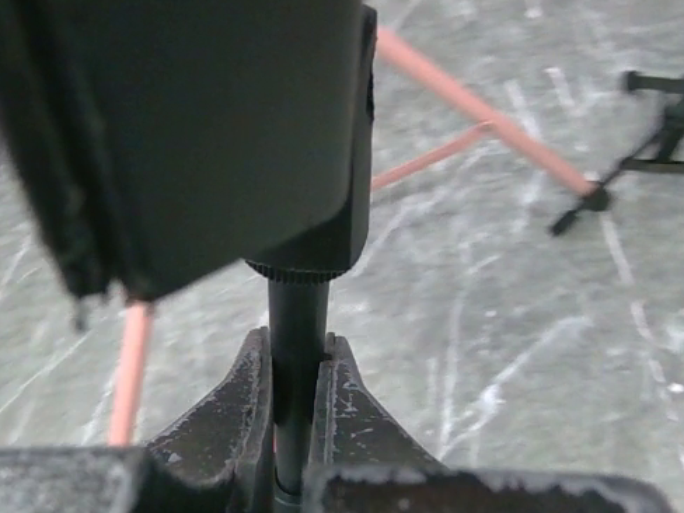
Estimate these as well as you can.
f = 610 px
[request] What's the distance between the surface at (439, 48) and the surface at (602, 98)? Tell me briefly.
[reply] Roughly 148 millimeters in a straight line.
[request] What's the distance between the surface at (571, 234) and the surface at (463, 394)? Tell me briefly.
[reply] Roughly 150 millimeters in a straight line.
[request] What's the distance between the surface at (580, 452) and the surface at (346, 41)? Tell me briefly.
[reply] Roughly 380 millimeters in a straight line.
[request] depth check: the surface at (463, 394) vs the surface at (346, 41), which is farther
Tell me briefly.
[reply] The surface at (463, 394), I'd say.
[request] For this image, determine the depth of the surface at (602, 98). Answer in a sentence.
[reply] The surface at (602, 98) sits about 513 millimeters away.
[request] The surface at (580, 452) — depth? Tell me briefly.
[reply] Depth: 382 millimeters.
